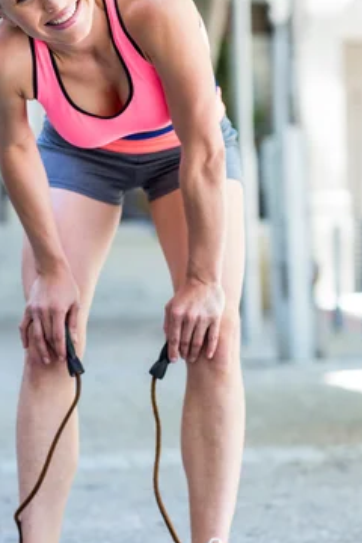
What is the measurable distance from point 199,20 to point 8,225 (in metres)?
14.2

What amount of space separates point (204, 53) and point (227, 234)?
442 millimetres

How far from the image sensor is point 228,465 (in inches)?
132

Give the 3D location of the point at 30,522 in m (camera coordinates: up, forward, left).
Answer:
(-0.56, 3.26, 0.33)

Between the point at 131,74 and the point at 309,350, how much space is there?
7076mm

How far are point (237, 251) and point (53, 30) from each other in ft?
2.30

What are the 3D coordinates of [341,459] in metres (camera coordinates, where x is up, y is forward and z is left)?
(-0.75, 5.86, -0.64)

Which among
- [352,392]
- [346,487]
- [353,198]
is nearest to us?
[346,487]

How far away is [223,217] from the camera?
3.17 metres

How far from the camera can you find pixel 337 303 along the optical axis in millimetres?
12006

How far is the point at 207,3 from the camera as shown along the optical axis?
51.1 feet

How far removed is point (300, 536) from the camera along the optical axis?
4.32 metres

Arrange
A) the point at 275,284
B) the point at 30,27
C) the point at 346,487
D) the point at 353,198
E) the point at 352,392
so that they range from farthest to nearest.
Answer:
1. the point at 353,198
2. the point at 275,284
3. the point at 352,392
4. the point at 346,487
5. the point at 30,27

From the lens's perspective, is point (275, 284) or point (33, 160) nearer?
point (33, 160)

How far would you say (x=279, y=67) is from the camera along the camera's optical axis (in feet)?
60.4

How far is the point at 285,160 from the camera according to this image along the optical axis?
10066 millimetres

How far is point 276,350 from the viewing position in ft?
33.3

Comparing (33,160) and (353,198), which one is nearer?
(33,160)

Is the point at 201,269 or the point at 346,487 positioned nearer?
the point at 201,269

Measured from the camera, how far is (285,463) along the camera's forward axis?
228 inches

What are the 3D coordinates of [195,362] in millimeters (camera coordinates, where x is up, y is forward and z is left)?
(-208, 3344, -33)

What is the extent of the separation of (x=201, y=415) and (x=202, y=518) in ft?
0.76

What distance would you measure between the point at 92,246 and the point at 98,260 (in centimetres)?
5
